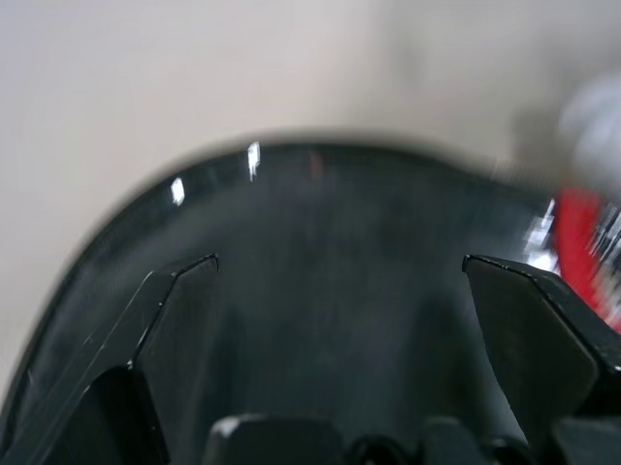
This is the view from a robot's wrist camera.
Prompt: Length of the straight line joining the point at (321, 330) and the point at (136, 418)?
A: 5.8 cm B: 3.0 cm
Response: A

Prompt: The point at (136, 418) — depth?
A: 12.5 cm B: 53.3 cm C: 25.9 cm D: 6.1 cm
Response: D

Prompt: Estimate depth: the point at (50, 349).
A: 23.0 cm B: 5.9 cm C: 11.7 cm D: 3.0 cm
Response: C

Prompt: distance camera the point at (601, 235)
A: 27.4 cm B: 12.5 cm
Response: B

Prompt: how far the point at (370, 255) from the point at (577, 262)
A: 3.0 cm B: 14.3 cm C: 1.3 cm D: 6.5 cm
Response: D

Prompt: The point at (308, 287) — depth?
A: 12.0 cm B: 7.6 cm C: 4.7 cm D: 19.1 cm
Response: A

Prompt: Tell me the distance between the point at (50, 349) and the point at (601, 235).
A: 9.2 cm B: 35.2 cm C: 18.0 cm D: 68.9 cm
Response: C

Prompt: please estimate depth for the point at (577, 262)
A: 11.9 cm B: 7.5 cm
Response: A

